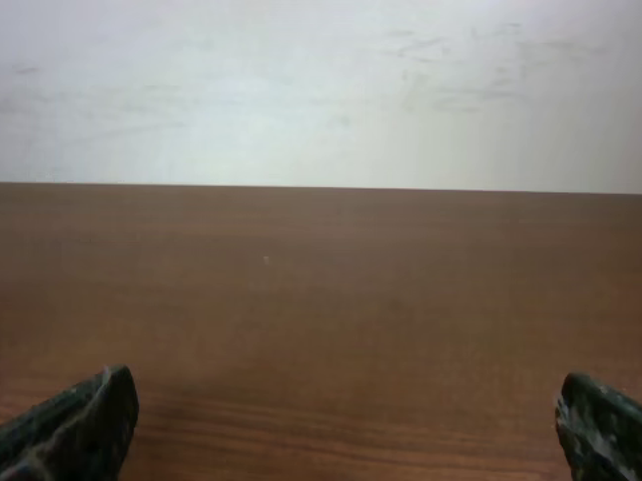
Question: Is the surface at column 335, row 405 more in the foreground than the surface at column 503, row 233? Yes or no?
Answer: Yes

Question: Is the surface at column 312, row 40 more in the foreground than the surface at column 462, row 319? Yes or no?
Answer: No

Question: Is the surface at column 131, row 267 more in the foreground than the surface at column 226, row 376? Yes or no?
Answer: No

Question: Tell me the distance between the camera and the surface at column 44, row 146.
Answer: 0.696 metres

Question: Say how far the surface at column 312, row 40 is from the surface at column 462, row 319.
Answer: 0.388 metres

